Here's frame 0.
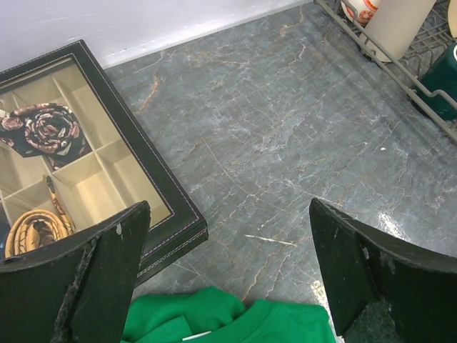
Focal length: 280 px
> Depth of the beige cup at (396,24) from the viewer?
Approximately 44.8 cm
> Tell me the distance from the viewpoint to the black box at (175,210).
Approximately 30.0 cm
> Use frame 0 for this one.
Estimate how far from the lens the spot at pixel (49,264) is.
Approximately 7.1 cm
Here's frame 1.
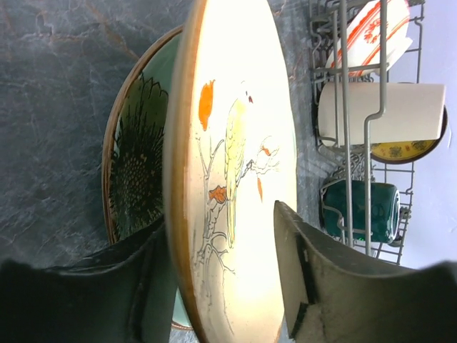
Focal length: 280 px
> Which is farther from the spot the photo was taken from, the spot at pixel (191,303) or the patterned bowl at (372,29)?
The patterned bowl at (372,29)
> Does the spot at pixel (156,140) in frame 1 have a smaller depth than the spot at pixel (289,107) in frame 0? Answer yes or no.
Yes
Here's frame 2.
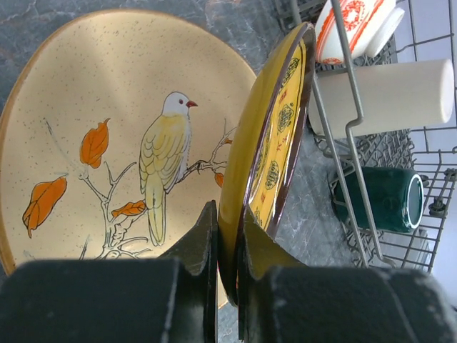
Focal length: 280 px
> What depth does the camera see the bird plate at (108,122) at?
Approximately 15.8 cm
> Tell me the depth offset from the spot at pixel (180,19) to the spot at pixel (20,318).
Approximately -14.0 cm
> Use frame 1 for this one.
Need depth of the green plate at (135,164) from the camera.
Approximately 13.9 cm
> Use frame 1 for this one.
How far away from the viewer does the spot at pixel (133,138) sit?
Approximately 13.4 cm
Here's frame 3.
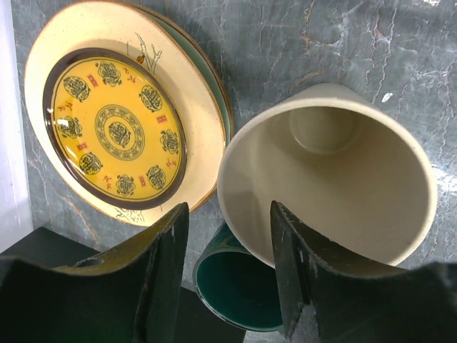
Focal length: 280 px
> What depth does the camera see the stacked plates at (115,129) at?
Approximately 26.3 cm
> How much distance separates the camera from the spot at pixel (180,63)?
Approximately 20.6 cm
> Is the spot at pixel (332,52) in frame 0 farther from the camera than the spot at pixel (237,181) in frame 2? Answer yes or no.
Yes
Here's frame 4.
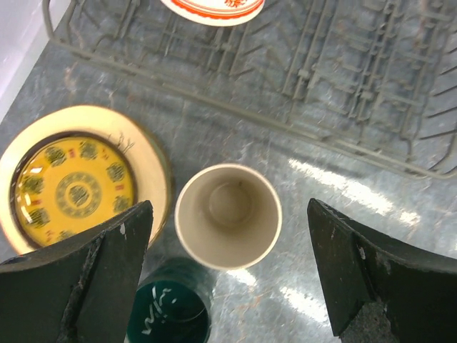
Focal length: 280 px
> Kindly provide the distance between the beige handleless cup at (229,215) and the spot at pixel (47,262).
Approximately 28.9 cm
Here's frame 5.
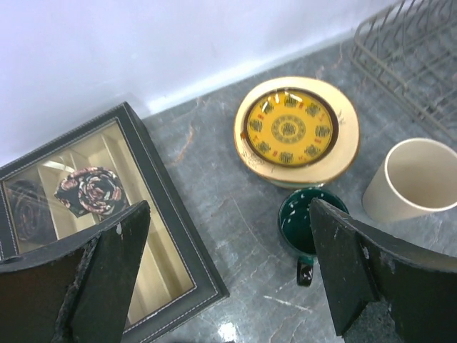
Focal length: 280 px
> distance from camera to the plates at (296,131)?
Approximately 46.2 cm
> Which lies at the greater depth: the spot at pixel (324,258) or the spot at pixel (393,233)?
The spot at pixel (393,233)
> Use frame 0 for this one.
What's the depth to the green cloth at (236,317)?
Approximately 30.2 cm
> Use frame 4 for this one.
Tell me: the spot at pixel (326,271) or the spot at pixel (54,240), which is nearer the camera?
The spot at pixel (326,271)
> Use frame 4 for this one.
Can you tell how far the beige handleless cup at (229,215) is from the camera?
Approximately 35.6 cm
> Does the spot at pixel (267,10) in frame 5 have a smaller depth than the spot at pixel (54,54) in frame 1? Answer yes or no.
No
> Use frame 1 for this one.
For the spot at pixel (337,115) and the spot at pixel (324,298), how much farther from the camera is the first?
Approximately 27.0 cm
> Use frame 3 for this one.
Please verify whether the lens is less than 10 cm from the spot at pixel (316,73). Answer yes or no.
No
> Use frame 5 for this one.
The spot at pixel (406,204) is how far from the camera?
Approximately 30.6 cm
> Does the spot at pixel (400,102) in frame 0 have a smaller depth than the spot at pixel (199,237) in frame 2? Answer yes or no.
No
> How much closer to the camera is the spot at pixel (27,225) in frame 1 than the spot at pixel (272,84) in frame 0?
36.9 cm
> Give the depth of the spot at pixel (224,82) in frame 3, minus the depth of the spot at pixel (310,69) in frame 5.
-30.1 cm
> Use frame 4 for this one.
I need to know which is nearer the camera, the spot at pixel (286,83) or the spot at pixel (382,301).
The spot at pixel (382,301)
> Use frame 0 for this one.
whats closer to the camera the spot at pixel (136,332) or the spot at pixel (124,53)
The spot at pixel (136,332)
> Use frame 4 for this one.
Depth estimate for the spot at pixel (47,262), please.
Approximately 7.2 cm
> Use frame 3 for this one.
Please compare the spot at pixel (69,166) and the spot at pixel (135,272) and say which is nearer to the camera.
The spot at pixel (135,272)
